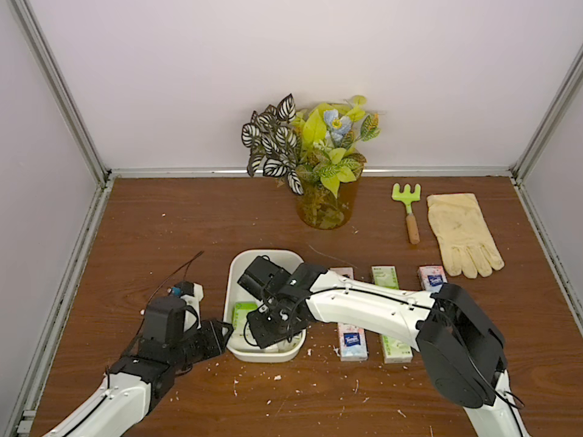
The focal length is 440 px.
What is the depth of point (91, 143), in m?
1.187
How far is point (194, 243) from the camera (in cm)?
109.5
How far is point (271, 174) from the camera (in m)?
0.945
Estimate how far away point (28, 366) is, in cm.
94.9
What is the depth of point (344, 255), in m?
1.068
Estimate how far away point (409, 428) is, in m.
0.814
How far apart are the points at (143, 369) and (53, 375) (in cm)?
38.7
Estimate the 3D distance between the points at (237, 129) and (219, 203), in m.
0.252
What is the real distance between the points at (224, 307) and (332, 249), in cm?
31.8
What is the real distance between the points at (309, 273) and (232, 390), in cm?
34.2
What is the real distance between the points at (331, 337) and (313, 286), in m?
0.322
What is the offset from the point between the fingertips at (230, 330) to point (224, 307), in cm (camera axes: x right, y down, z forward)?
-1.5, -4.1, 1.9
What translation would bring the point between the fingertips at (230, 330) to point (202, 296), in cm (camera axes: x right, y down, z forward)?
-4.9, -7.6, -4.6
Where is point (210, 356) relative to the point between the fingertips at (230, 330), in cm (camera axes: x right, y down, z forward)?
-2.3, 2.1, -9.9
